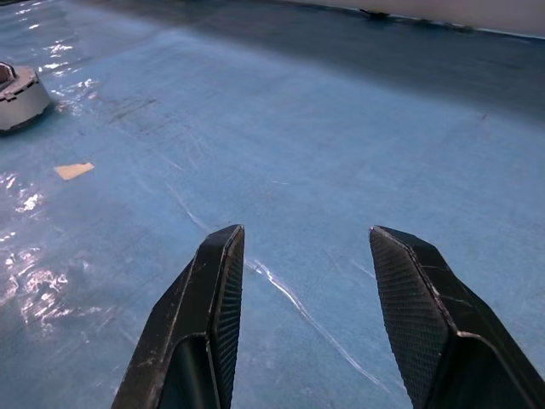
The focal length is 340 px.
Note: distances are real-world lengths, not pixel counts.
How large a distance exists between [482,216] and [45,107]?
0.404 m

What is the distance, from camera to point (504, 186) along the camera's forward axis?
231mm

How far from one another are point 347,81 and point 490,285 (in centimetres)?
25.7

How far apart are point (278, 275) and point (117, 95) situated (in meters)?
0.309

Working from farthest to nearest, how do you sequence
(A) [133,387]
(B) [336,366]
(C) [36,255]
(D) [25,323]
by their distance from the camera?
(C) [36,255] → (D) [25,323] → (B) [336,366] → (A) [133,387]

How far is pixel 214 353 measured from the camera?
63 mm

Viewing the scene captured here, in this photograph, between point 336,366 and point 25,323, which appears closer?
point 336,366

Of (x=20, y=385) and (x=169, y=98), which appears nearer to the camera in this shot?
(x=20, y=385)

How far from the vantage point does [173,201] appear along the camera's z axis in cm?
24.5

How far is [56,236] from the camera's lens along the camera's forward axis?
230 mm

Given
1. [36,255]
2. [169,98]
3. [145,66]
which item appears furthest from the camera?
[145,66]

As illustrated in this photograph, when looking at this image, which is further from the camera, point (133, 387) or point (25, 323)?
point (25, 323)

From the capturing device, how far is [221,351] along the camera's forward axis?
66 millimetres

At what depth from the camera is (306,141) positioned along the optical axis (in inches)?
11.35

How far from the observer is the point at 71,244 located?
224mm

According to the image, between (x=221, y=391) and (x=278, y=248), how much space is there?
5.50 inches

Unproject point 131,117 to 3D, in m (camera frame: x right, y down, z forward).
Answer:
(-0.142, -0.093, 0.346)

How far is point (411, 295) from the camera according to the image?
75 mm

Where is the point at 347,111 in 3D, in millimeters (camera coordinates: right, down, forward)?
(75, -91, 318)

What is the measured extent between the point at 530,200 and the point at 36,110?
0.433m

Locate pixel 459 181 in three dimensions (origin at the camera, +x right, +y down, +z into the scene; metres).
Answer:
(0.135, -0.018, 0.238)

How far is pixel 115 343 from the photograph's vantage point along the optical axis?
17.2 cm

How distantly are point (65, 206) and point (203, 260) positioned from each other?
0.223 metres
